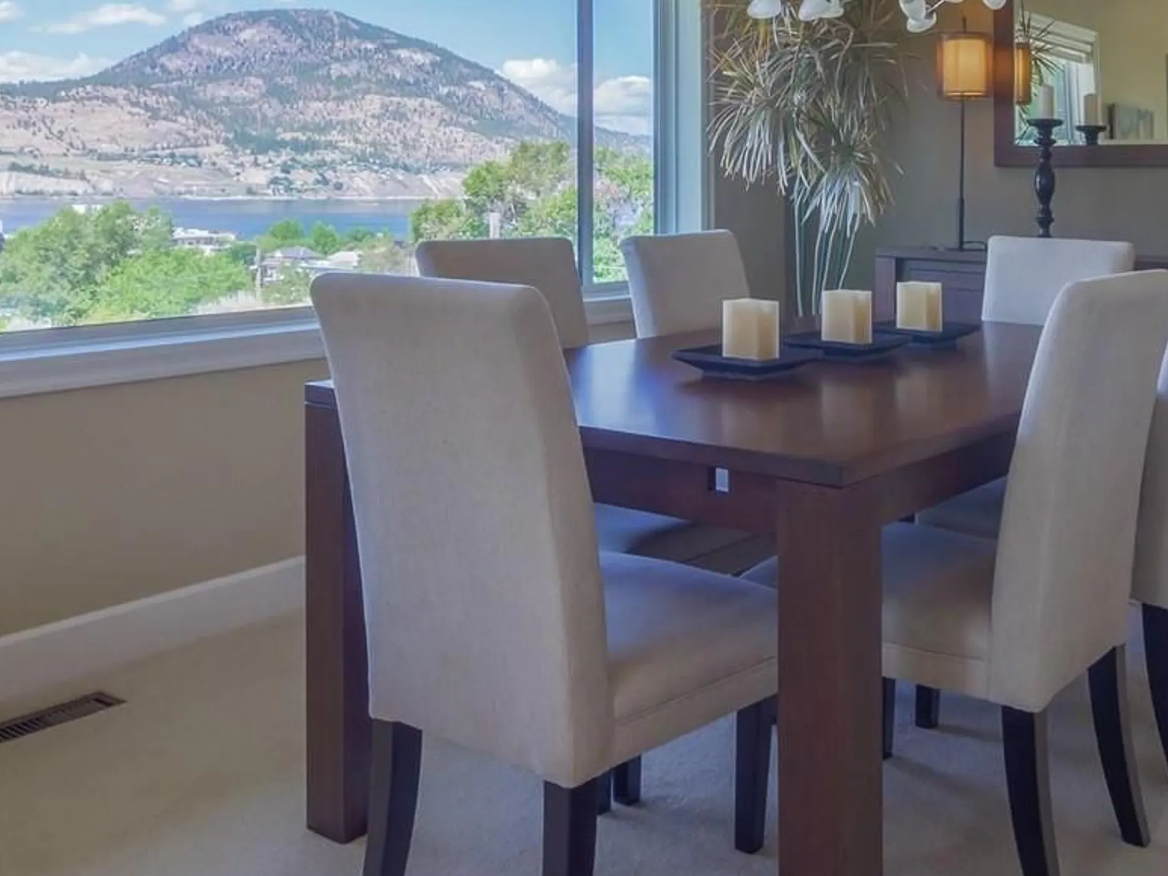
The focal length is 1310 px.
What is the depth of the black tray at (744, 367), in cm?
236.1
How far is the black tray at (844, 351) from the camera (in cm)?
260.0
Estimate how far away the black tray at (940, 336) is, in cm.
276.8
